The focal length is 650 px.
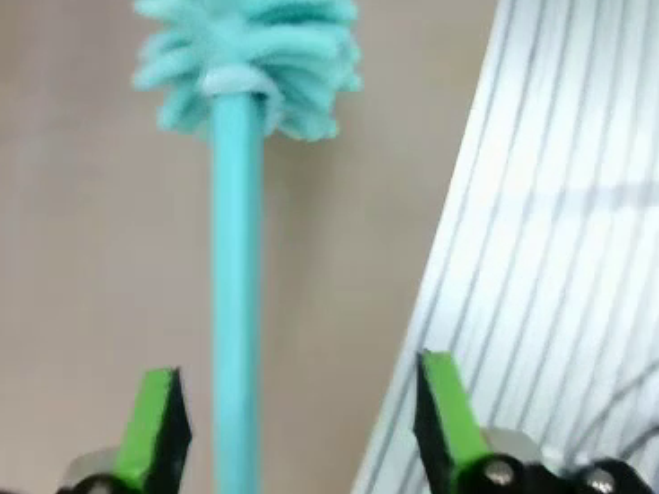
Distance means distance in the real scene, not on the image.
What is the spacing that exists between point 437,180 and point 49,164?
0.887 feet

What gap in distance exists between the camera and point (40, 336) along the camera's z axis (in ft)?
1.39

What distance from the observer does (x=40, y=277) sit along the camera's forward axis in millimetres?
424

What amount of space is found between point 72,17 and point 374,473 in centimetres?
47.0

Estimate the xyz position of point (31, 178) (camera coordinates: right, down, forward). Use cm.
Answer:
(-20.8, -4.6, 42.2)

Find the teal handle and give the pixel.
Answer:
(236, 356)

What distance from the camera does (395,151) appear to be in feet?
1.45

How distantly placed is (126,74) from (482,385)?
1.346 ft

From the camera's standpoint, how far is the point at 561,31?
0.60m

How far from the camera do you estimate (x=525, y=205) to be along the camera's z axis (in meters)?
0.60

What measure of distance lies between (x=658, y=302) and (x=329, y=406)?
0.37m

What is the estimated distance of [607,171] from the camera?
601 mm

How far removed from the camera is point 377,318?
44.2cm

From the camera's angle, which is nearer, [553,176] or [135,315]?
[135,315]

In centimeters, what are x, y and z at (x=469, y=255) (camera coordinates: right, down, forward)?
(12.9, 0.9, 59.3)

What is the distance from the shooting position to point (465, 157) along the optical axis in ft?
1.95

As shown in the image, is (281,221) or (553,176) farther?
(553,176)
